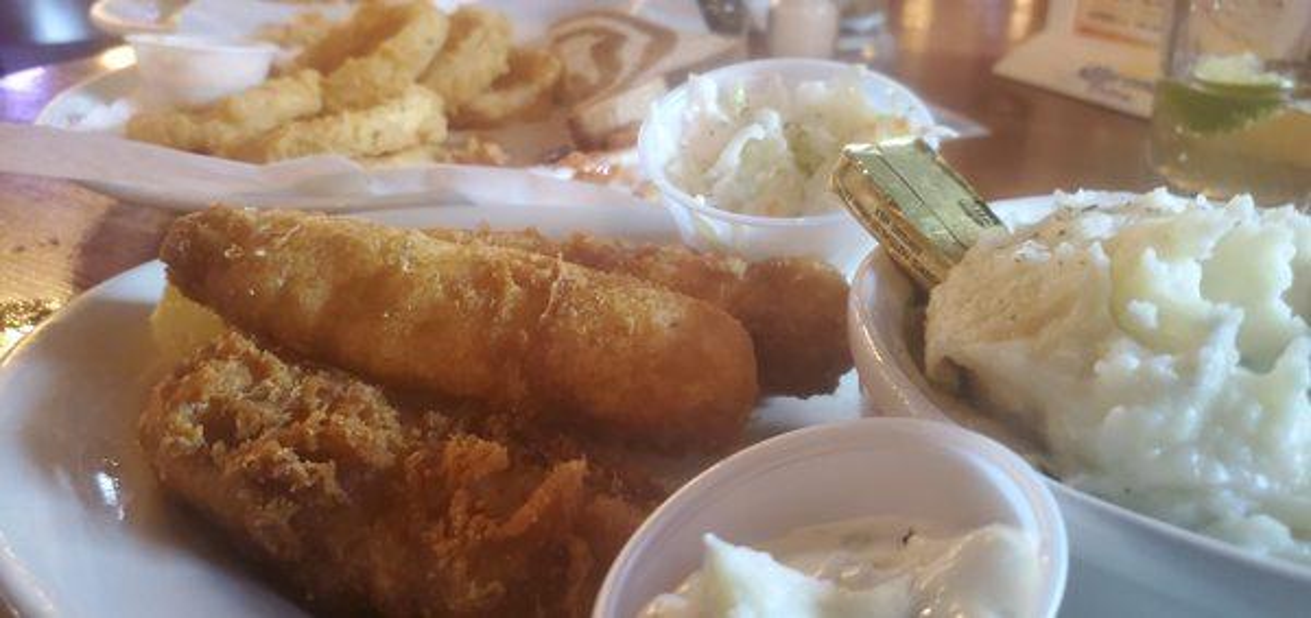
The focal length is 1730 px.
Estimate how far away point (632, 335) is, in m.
0.358
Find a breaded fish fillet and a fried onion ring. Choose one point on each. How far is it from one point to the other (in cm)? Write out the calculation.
Breaded fish fillet: pixel (475, 322), depth ≈ 36.2 cm
Fried onion ring: pixel (355, 132), depth ≈ 51.2 cm
Gap in the image plane ≈ 7.5 cm
Depth gap = 51.2 - 36.2 = 15.0 cm
Distance = sqrt(gap in the image plane^2 + depth gap^2) = sqrt(7.5^2 + 15.0^2) = 16.8 cm
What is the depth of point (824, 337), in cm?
37.0
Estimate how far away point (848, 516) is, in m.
0.291
